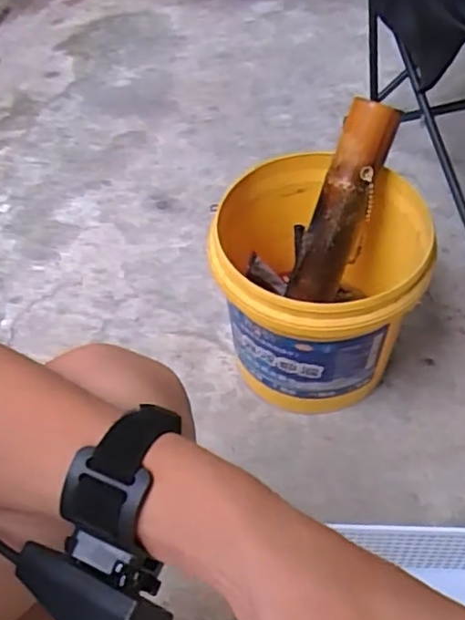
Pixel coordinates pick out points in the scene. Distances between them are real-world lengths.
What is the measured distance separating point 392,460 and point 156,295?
434 millimetres

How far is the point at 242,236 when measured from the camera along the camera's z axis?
88.6cm

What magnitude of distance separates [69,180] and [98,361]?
2.809 ft

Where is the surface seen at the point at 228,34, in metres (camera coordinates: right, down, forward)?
(-0.009, -0.620, 1.442)

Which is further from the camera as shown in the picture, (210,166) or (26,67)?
(26,67)

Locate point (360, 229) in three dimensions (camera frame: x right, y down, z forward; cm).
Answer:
(16.1, -10.1, 79.7)

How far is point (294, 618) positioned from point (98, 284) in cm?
85.5

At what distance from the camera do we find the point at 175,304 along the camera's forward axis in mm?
984

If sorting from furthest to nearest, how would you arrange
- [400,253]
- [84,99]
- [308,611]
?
[84,99] > [400,253] > [308,611]

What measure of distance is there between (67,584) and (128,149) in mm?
1037

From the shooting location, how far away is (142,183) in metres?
1.154

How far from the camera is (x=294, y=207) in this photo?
0.871 meters

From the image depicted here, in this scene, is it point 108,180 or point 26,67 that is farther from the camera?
point 26,67

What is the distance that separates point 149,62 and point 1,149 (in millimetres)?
374

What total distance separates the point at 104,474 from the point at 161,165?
1008 millimetres

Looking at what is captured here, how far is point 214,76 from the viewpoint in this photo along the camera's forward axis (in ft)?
4.419

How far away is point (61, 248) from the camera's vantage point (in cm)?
105.9

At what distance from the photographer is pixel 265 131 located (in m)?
1.259

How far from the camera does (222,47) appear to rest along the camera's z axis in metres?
1.402

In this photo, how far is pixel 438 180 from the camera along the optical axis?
1.133 meters

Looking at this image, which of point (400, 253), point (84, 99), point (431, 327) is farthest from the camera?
point (84, 99)

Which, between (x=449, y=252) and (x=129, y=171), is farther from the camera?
(x=129, y=171)

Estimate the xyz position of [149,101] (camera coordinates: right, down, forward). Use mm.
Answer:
(-169, -426, 1304)
